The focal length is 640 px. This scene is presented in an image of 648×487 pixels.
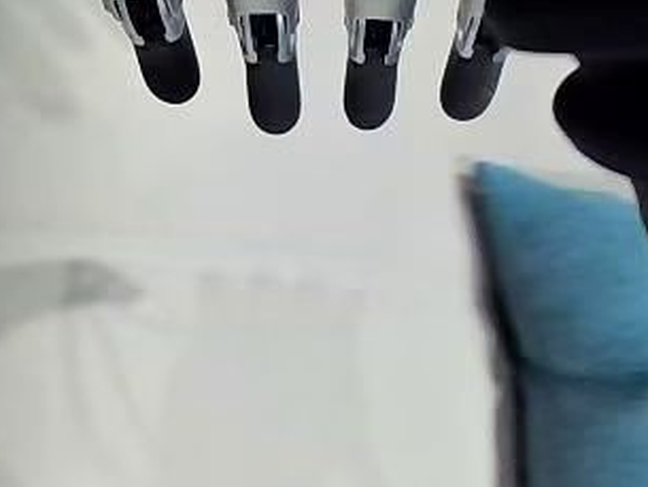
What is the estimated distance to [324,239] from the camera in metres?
0.299

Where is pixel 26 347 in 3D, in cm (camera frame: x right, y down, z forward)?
(-10.3, 3.6, 24.2)

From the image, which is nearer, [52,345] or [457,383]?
[52,345]

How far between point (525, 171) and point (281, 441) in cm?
22.2

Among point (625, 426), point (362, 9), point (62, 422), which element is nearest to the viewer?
point (362, 9)

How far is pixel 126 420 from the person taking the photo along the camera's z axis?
249mm

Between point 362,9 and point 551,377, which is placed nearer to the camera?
point 362,9

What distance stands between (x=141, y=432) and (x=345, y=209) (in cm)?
12.9

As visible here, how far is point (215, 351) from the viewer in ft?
0.877

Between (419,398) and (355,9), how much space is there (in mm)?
230

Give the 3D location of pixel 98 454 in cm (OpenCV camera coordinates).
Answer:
(-7.9, 7.4, 24.4)

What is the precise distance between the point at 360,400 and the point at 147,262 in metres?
0.117

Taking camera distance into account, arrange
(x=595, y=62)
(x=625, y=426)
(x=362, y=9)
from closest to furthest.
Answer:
(x=595, y=62)
(x=362, y=9)
(x=625, y=426)

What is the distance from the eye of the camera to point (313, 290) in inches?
11.58

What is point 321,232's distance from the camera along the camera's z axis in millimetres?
299

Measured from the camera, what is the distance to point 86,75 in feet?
0.841

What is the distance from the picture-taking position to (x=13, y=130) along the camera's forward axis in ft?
0.830

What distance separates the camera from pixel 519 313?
358mm

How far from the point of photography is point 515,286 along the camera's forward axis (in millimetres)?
358

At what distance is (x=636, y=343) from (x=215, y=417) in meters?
0.218

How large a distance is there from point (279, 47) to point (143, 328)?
5.56 inches

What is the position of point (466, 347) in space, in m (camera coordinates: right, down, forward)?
(0.078, 0.057, 0.347)
